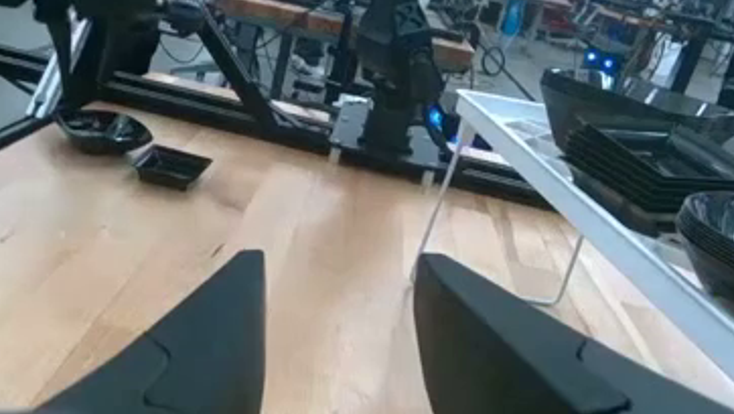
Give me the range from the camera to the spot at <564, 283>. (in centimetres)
60.2
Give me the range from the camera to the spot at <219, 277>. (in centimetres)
9.2
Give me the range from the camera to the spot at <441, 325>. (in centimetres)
9.5
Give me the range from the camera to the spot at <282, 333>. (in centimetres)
42.2
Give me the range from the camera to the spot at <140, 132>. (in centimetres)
64.1
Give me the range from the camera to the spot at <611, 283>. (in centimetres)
62.8
